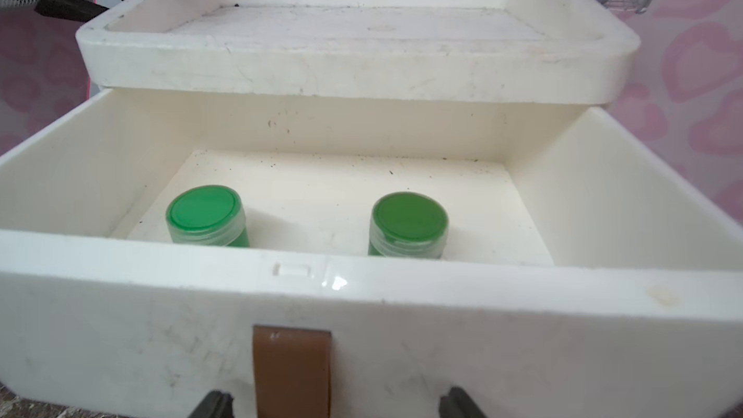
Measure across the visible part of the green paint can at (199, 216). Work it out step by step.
Actual span ≈ 3.4 cm
Endpoints: (166, 216), (245, 216)
Span in pixels = 245 - 166 = 79 px
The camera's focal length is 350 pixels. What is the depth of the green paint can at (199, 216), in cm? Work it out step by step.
Depth = focal length · actual span / span in pixels = 350 · 3.4 / 79 = 15.1 cm
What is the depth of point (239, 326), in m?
0.091
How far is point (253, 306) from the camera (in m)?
0.086
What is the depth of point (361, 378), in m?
0.099
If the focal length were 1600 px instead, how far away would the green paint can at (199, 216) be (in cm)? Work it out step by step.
Depth = focal length · actual span / span in pixels = 1600 · 3.4 / 79 = 68.9 cm
